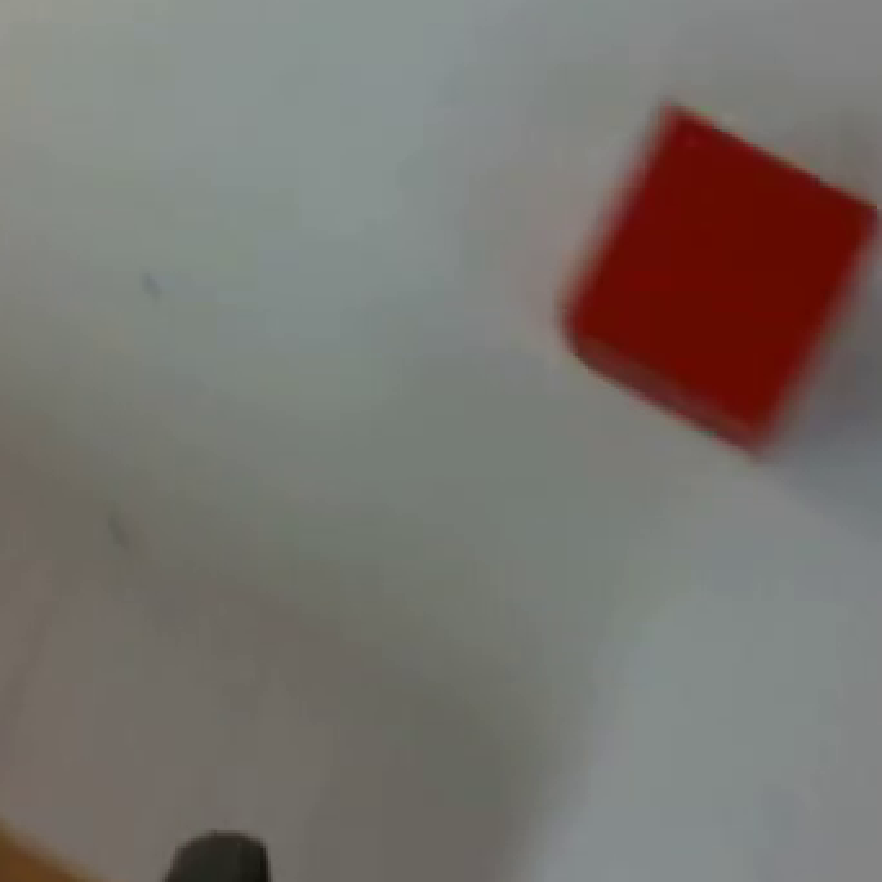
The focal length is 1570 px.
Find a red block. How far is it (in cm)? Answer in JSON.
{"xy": [720, 274], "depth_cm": 31.9}
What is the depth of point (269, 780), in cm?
37.2
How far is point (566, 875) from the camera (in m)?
0.36
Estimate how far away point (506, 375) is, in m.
0.37
